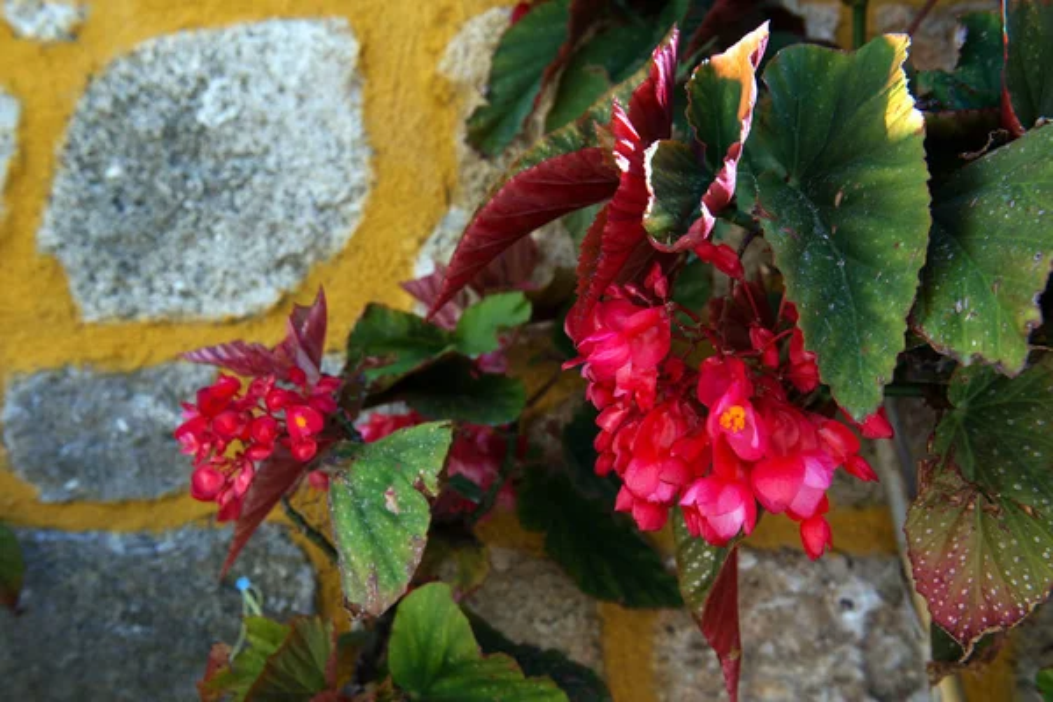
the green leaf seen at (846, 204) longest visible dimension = 0.14 meters
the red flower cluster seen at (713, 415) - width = 0.12 meters
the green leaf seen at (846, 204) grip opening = 0.07 meters
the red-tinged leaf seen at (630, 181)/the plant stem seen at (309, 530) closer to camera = the red-tinged leaf
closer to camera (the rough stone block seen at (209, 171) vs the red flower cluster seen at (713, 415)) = the red flower cluster
